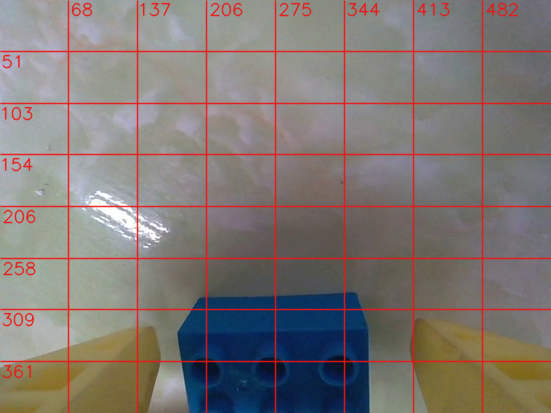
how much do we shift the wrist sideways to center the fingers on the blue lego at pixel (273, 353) Left 0.3 cm.
